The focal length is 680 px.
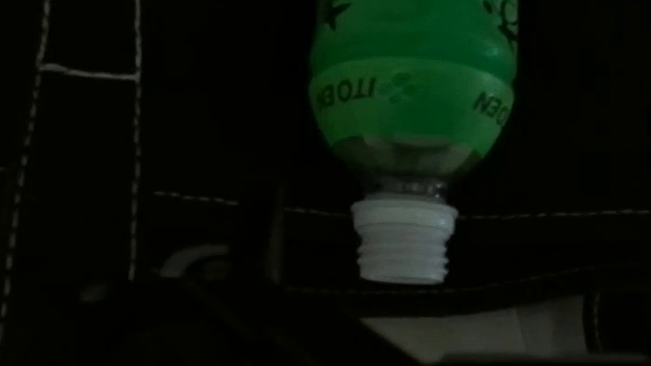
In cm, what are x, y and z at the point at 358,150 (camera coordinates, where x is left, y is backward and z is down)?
(-0.9, -18.7, -0.9)

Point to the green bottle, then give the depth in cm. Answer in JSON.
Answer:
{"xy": [422, 7], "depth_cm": 17.7}

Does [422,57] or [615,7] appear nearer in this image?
[422,57]

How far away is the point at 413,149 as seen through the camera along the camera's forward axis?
0.181 meters

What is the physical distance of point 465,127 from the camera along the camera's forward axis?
18.0 centimetres

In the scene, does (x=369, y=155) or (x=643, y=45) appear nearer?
(x=369, y=155)

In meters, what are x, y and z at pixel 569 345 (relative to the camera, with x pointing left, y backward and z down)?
(-0.095, -0.268, 0.062)

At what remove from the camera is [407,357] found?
0.296 ft

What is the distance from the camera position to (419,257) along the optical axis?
192mm

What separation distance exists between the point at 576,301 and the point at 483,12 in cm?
14.3

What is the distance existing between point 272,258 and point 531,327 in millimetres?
174

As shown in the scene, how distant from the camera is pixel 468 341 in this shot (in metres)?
0.267

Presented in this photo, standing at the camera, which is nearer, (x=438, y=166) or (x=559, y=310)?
(x=438, y=166)

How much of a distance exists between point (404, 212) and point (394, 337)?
0.282 ft

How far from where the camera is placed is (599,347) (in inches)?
10.04

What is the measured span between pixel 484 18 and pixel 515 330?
14.1 cm

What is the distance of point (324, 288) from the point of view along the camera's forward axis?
23.8cm

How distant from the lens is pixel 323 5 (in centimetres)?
19.7
